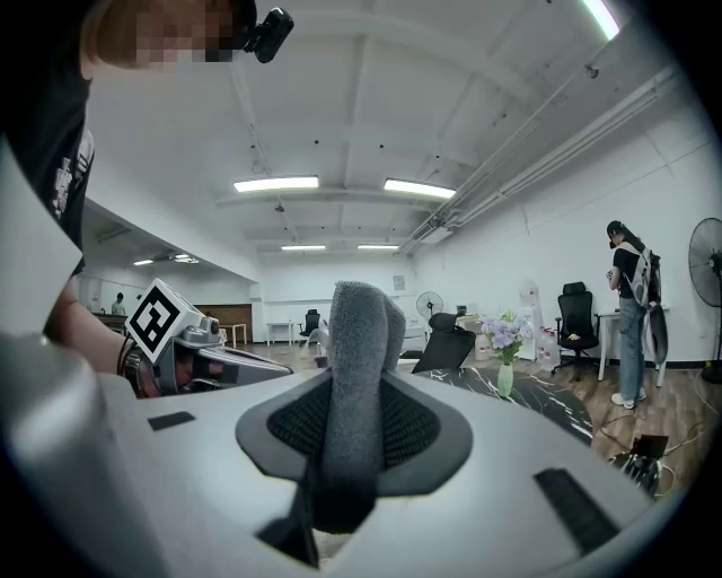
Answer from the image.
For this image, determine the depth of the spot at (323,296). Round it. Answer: 556 cm.
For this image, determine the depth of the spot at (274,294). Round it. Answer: 537 cm.
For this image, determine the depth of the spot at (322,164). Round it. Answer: 265 cm.
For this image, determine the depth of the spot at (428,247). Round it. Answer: 536 cm.
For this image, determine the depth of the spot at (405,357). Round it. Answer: 200 cm.
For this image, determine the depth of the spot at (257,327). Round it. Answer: 512 cm.
